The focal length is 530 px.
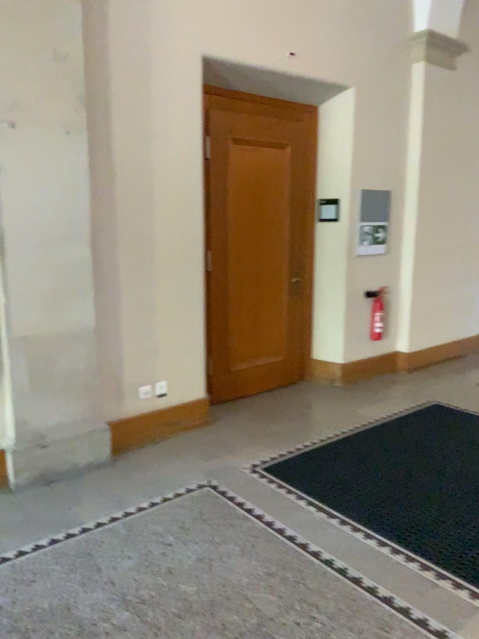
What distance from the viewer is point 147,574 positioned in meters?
2.34

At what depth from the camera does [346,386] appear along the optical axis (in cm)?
493

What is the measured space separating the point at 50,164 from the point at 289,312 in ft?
8.46

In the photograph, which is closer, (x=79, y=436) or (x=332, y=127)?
(x=79, y=436)

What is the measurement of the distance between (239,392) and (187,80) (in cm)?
251

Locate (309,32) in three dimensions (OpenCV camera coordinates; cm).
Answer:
(55, -219, 417)

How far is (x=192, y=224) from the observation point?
3.73 meters

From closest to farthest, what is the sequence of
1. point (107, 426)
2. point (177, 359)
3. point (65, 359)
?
point (65, 359), point (107, 426), point (177, 359)

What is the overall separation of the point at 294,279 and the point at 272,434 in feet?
5.19

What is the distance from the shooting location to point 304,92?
4438 mm

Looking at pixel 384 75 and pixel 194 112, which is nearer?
pixel 194 112

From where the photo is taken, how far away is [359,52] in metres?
4.52

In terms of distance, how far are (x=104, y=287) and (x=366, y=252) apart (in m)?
2.62

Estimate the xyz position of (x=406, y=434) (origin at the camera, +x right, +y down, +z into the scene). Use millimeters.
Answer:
(1209, 876, 3838)

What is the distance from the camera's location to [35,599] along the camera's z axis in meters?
2.20

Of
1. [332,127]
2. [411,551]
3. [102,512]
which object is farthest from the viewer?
[332,127]

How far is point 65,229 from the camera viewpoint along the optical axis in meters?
3.08

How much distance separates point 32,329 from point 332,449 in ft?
6.76

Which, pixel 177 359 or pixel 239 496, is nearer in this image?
pixel 239 496

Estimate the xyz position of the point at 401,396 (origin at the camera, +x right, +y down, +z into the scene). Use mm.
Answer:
(1421, 735, 4648)

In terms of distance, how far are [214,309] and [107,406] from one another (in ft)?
4.14

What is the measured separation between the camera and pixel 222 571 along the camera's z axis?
2.36m

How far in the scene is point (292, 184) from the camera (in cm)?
469
